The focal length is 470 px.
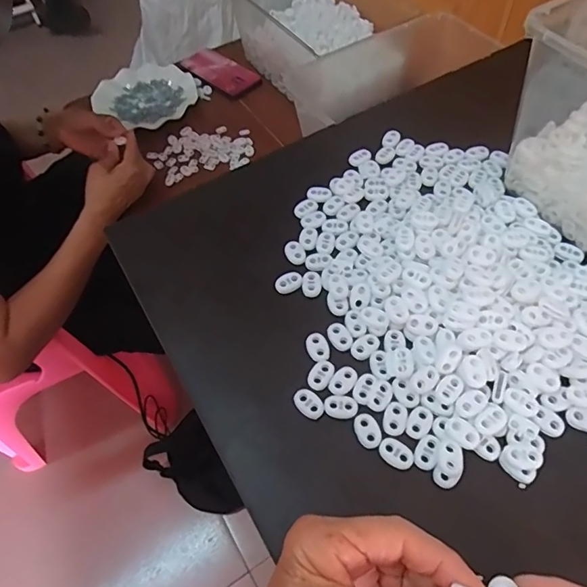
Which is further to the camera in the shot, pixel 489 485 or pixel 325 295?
pixel 325 295

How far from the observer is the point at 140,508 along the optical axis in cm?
109.6

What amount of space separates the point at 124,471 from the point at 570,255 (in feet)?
3.430

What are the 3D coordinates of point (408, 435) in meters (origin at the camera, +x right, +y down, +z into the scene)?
(0.075, 0.093, 0.307)

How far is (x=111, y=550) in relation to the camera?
3.593ft

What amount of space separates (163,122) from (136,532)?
91.2cm

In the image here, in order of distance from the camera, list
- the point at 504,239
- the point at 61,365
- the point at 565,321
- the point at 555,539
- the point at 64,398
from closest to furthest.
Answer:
the point at 555,539 → the point at 565,321 → the point at 504,239 → the point at 61,365 → the point at 64,398

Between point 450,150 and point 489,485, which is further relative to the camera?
point 450,150

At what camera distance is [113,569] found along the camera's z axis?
1.090 metres

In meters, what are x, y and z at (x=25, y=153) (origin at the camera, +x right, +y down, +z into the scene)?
(-0.429, -0.225, 0.749)

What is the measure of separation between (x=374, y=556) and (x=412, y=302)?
17.8cm

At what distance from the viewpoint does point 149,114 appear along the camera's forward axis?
849 mm

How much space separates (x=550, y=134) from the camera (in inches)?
16.00

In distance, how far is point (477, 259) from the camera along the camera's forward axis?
13.85 inches

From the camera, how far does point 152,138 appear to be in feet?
2.705

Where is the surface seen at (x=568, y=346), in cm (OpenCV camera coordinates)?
(18.9, 3.7, 32.3)

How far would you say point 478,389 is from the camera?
0.313 m

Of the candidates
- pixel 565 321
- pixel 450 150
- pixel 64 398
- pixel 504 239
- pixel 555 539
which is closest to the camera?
pixel 555 539

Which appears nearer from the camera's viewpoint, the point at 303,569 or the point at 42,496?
the point at 303,569

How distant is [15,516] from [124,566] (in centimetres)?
27.7

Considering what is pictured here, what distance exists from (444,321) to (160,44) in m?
1.133

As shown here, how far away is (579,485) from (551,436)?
0.031m

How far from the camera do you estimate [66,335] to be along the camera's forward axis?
0.758 metres
